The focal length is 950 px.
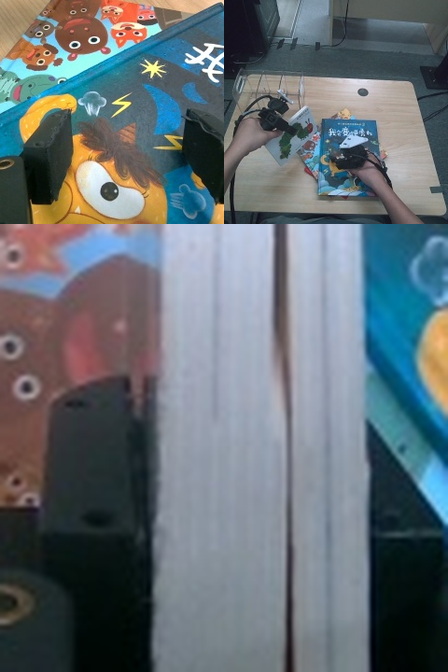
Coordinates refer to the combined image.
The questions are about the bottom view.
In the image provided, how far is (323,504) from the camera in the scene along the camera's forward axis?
75mm

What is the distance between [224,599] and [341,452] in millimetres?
15

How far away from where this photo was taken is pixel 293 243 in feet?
0.25

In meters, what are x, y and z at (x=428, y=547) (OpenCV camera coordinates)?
(0.017, 0.008, 0.083)

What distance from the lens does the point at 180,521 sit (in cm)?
7.2

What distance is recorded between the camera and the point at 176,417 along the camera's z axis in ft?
0.24

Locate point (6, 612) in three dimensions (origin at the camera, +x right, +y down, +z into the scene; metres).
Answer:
(-0.018, 0.013, 0.075)

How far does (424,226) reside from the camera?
238mm

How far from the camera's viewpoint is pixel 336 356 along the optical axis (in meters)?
0.08

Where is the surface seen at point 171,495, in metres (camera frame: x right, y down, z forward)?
(-0.004, 0.004, 0.072)

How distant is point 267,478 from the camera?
0.243 feet

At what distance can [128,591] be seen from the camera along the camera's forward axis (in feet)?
0.27

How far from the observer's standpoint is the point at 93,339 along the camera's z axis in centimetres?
21.5
